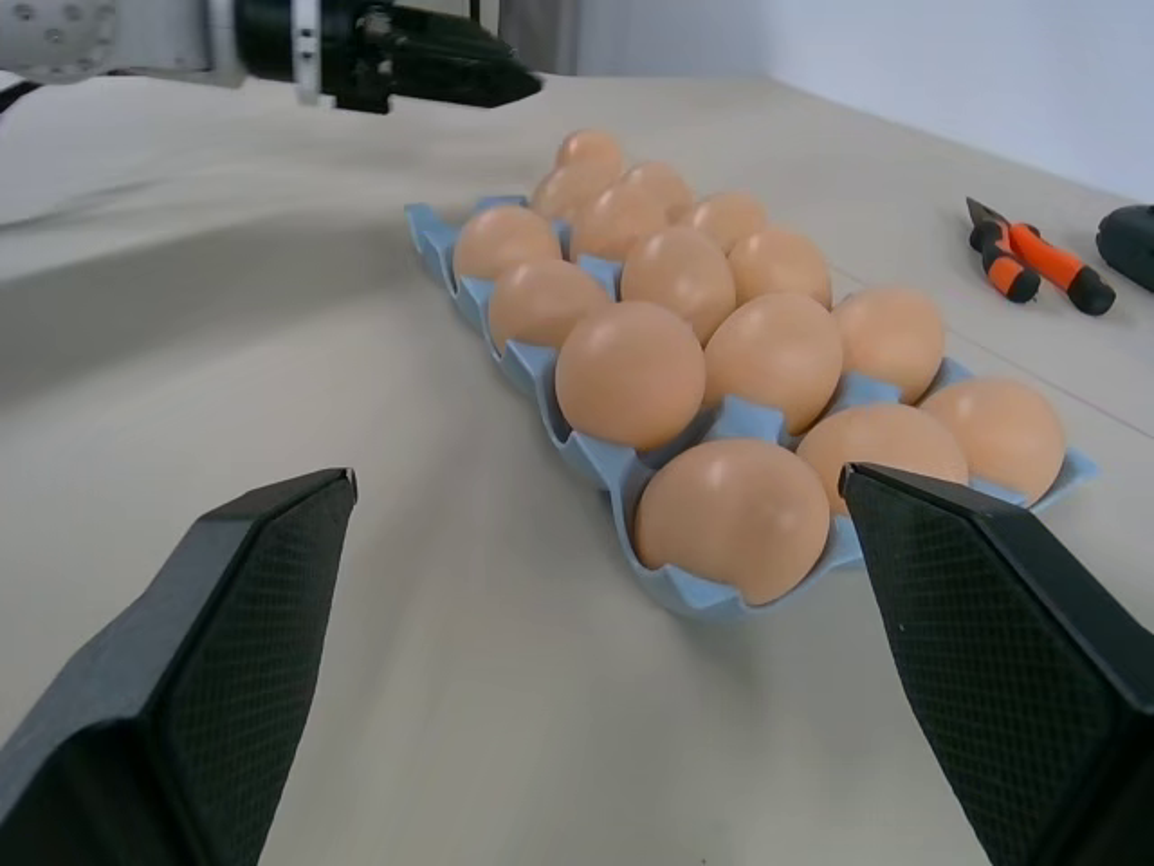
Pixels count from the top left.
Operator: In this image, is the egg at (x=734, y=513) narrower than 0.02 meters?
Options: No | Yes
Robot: No
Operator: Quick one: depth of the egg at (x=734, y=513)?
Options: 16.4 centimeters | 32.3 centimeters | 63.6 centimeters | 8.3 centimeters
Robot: 16.4 centimeters
